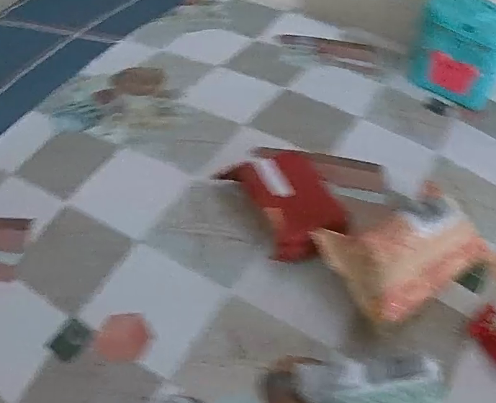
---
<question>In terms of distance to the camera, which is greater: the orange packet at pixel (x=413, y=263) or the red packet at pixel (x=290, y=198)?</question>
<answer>The red packet</answer>
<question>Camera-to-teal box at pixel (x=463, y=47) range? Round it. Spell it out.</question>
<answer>Thirty-one centimetres</answer>
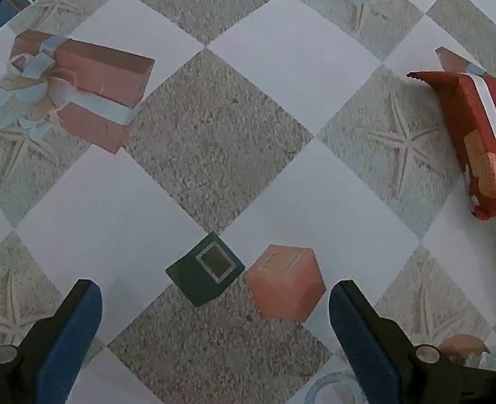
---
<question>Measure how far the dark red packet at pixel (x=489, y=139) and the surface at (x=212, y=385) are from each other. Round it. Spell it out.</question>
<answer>Fifteen centimetres</answer>
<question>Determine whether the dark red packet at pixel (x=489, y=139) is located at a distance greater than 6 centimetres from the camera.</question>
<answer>Yes</answer>
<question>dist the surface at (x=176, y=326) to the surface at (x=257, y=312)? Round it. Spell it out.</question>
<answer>Three centimetres</answer>
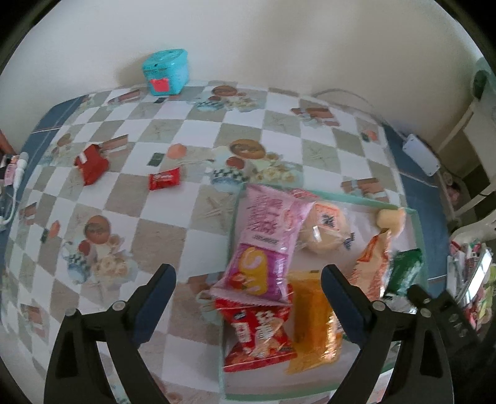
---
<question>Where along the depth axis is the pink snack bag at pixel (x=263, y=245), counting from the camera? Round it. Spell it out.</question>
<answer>Fourteen centimetres</answer>
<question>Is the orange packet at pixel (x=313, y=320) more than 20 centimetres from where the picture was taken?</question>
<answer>No</answer>
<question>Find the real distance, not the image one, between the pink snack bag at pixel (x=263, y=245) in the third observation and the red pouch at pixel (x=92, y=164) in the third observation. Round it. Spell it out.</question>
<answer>Twenty-seven centimetres</answer>
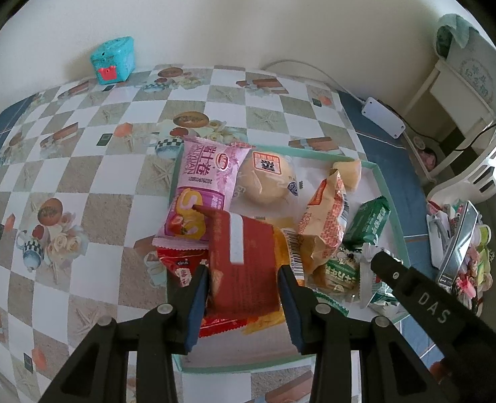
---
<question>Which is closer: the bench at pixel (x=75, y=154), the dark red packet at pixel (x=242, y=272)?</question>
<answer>The dark red packet</answer>
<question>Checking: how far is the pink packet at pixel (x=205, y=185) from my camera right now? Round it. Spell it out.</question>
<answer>Fifteen centimetres</answer>
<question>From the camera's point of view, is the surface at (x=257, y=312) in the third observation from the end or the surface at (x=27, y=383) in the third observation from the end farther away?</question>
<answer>The surface at (x=257, y=312) in the third observation from the end</answer>
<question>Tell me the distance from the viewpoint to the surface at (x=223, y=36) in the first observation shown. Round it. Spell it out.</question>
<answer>Forty-two centimetres</answer>
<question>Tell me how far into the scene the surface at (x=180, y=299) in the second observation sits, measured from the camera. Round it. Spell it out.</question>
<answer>Twelve centimetres</answer>
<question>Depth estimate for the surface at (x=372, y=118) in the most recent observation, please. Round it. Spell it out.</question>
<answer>Forty centimetres</answer>
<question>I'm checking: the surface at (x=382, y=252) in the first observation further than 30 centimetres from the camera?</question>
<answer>No</answer>
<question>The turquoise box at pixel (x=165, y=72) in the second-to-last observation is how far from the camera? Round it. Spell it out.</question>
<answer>Twenty-six centimetres</answer>
